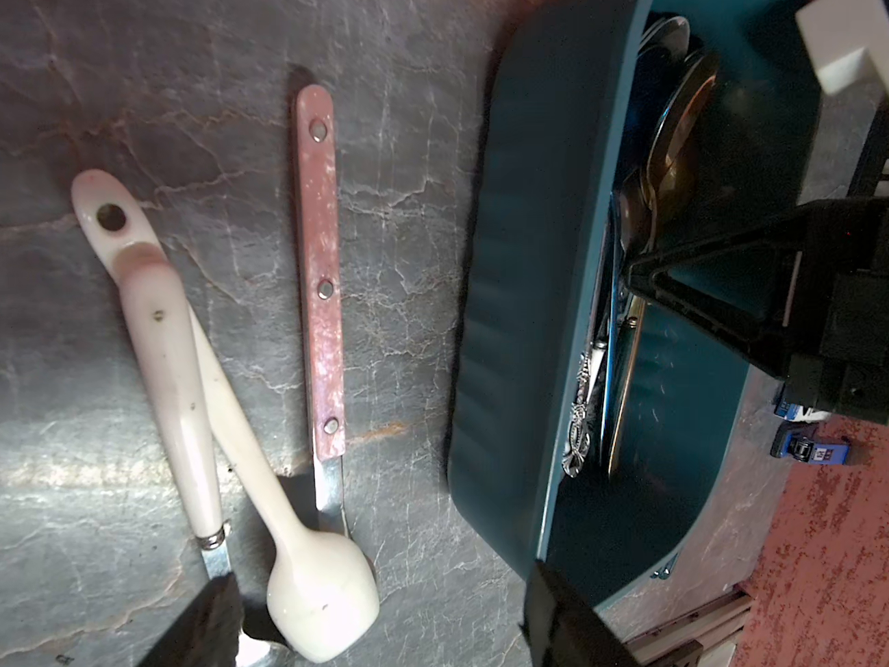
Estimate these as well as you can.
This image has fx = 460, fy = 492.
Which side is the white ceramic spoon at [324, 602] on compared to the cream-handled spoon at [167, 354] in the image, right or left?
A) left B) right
B
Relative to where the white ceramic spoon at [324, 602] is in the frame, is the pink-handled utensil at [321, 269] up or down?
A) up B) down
A
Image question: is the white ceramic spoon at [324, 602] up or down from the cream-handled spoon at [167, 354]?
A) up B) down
B
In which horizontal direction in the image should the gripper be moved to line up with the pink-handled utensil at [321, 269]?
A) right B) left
B
